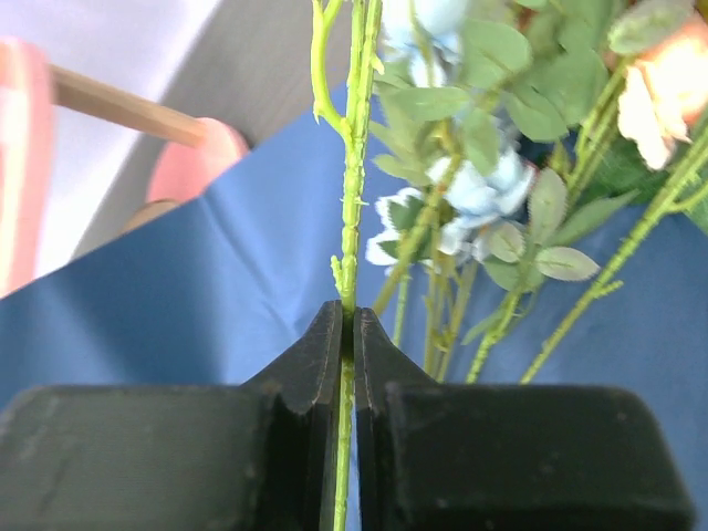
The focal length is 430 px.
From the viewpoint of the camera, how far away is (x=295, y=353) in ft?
0.33

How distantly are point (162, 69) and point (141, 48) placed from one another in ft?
0.11

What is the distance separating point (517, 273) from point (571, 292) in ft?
0.10

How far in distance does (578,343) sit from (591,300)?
0.03 m

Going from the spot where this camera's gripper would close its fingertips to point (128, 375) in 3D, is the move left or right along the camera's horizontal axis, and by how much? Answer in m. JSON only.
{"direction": "left", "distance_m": 0.160}

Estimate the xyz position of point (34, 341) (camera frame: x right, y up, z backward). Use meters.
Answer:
(-0.206, -0.049, -0.275)

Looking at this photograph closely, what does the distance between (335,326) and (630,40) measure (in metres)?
0.18

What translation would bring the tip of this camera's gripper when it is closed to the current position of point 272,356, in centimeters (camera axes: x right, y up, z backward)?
(-6.8, -6.1, -22.2)

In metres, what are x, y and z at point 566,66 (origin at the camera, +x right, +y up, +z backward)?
(0.101, 0.095, -0.206)

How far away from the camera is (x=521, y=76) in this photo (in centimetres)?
21.9

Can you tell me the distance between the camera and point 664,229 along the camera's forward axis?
210 mm

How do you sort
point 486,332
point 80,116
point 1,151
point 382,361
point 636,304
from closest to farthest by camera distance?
point 382,361, point 636,304, point 486,332, point 1,151, point 80,116

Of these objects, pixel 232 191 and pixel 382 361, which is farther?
pixel 232 191

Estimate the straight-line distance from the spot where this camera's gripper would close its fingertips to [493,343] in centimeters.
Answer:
14.7

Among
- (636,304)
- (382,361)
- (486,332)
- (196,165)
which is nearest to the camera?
(382,361)

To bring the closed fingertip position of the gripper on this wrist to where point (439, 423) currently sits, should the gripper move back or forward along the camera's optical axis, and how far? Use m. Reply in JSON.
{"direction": "back", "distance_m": 0.113}

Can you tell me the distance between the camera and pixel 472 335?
27.0 cm

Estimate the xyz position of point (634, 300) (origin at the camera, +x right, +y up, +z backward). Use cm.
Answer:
(14.1, -1.8, -21.7)

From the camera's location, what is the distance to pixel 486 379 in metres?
0.27

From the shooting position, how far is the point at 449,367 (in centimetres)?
27.6

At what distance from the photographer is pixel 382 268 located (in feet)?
1.05

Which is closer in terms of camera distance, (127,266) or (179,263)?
(127,266)

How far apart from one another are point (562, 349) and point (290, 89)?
327mm

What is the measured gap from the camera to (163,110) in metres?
0.41

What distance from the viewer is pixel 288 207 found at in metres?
0.36

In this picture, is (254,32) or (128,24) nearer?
(254,32)

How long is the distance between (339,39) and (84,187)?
1.605 feet
